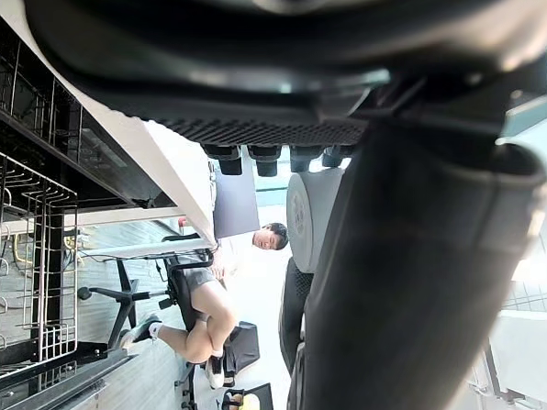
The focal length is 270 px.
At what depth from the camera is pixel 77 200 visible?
592 mm

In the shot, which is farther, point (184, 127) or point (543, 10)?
point (184, 127)

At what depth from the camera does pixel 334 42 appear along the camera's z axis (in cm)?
4.0

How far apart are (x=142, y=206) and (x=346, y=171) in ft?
2.174

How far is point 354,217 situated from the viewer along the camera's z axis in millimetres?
56

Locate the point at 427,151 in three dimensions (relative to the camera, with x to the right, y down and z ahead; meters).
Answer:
(0.026, -0.009, 0.046)

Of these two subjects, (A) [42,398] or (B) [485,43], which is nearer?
(B) [485,43]

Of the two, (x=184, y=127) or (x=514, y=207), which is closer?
(x=514, y=207)

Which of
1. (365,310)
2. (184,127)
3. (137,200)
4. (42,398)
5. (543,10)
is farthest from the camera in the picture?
(137,200)

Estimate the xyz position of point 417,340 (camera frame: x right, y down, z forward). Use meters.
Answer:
(0.027, 0.026, 0.050)

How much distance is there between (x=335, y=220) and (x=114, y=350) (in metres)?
0.626

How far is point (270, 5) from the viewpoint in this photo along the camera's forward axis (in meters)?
0.037

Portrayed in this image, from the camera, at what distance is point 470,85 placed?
0.137ft

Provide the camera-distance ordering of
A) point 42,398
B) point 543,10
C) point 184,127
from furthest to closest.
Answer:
point 42,398 → point 184,127 → point 543,10

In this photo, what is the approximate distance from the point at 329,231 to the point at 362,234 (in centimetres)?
1.2

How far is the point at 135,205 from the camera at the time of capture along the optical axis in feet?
2.085

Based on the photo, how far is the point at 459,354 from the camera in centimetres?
4.8

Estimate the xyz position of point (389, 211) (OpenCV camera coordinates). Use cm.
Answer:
(2.2, 0.1, 5.1)

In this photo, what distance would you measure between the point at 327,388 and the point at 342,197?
0.151 feet

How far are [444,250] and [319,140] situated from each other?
50mm

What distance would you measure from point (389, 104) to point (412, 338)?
0.044 meters

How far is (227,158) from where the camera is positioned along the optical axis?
0.130 m

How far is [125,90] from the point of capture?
0.052 metres
